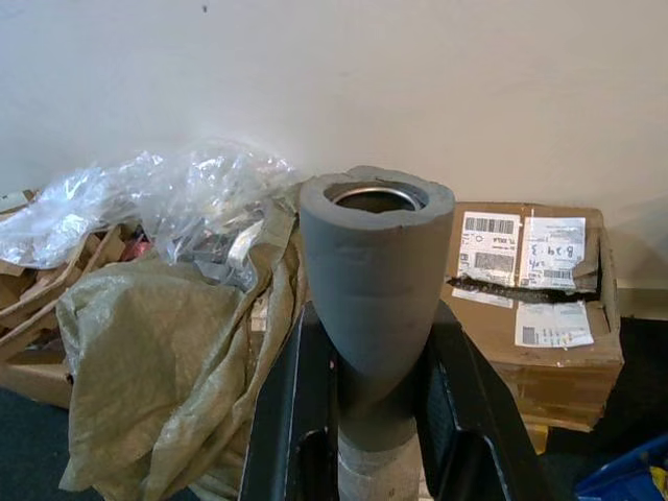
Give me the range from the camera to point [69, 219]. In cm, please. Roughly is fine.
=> 88 centimetres, roughly.
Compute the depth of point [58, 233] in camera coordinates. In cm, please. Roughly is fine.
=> 87 centimetres or so.
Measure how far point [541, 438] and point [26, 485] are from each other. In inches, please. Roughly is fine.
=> About 47 inches, straight-line.
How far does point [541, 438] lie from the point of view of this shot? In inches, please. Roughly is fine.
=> 28 inches or so.
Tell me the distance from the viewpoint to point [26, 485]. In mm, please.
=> Roughly 1043 millimetres from the viewpoint.
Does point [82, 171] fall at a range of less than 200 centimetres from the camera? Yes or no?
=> yes
